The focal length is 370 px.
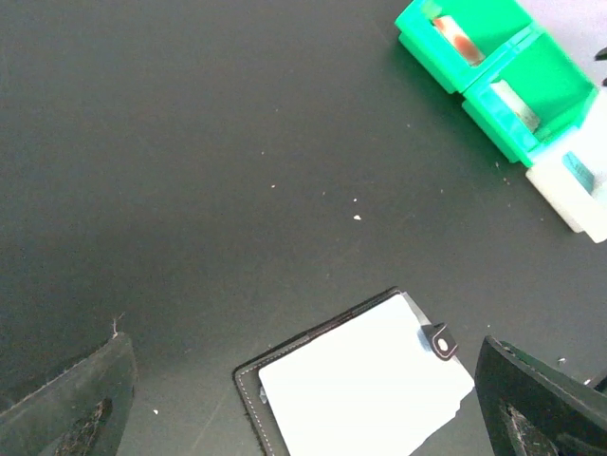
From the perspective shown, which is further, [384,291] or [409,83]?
[409,83]

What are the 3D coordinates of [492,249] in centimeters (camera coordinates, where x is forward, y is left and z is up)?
(38.7, -19.8, -1.9)

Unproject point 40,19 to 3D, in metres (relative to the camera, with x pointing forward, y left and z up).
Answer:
(0.276, 0.198, 0.158)

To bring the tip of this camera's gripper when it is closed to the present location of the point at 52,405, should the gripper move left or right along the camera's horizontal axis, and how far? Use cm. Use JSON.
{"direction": "left", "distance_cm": 4.5}

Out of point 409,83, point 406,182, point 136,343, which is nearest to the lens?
point 136,343

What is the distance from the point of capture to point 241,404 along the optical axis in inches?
8.97

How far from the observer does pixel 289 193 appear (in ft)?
1.008

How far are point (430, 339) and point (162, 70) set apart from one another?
300 millimetres

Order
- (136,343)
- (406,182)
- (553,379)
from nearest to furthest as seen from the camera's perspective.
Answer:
(553,379) → (136,343) → (406,182)

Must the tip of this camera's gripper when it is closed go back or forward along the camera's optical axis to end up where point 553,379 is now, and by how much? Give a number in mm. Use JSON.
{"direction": "back", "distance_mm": 26}

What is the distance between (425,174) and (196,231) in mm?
248

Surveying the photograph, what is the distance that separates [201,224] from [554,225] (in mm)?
428

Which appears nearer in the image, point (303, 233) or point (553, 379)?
point (553, 379)

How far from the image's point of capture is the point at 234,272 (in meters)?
0.260

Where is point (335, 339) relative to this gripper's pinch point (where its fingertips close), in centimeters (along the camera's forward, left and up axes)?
(17.0, -2.2, -4.5)

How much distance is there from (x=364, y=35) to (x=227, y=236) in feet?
1.079

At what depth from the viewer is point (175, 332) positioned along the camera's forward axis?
0.749 ft

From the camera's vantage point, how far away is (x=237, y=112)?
319 mm

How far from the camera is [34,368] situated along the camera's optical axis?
0.633 feet

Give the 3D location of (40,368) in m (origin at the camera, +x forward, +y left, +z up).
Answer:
(0.194, 0.139, -0.072)

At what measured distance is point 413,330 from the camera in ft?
0.961

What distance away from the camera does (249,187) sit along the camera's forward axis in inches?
11.55

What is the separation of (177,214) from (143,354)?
9.5cm

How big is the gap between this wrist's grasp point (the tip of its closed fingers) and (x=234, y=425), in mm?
156

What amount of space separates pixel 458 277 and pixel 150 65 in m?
0.329

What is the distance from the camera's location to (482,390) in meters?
0.092

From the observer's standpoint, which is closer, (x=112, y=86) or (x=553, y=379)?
(x=553, y=379)
